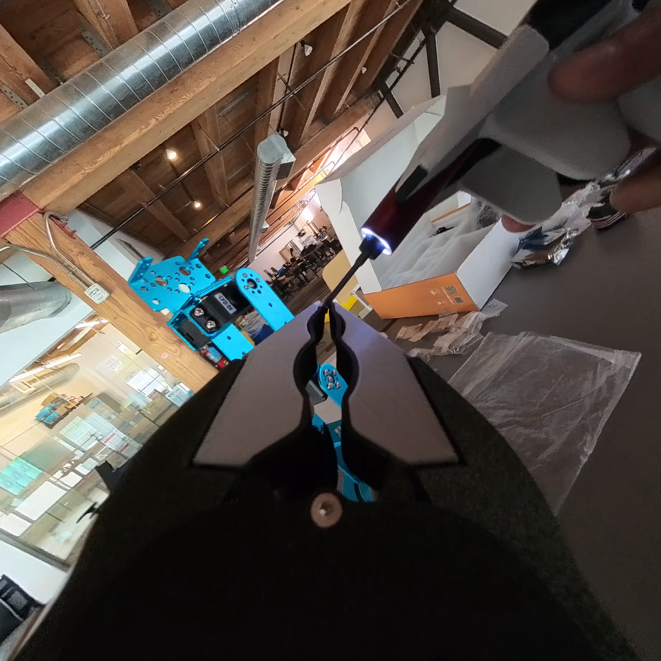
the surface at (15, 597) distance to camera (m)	2.101
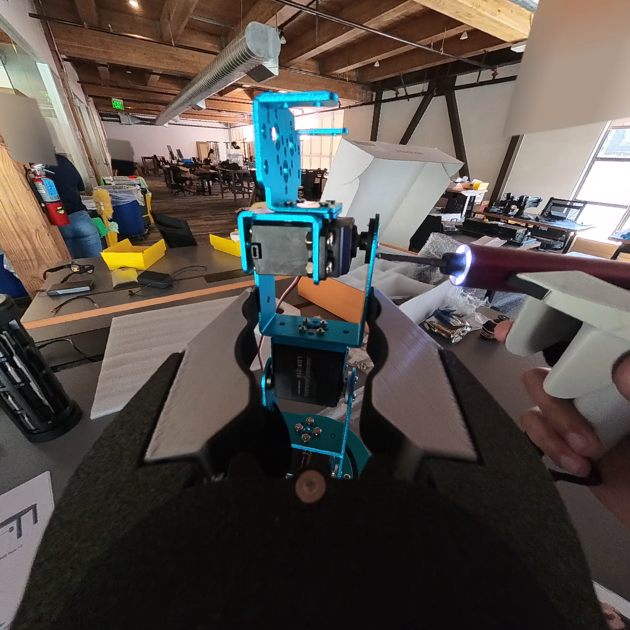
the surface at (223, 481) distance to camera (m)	0.052
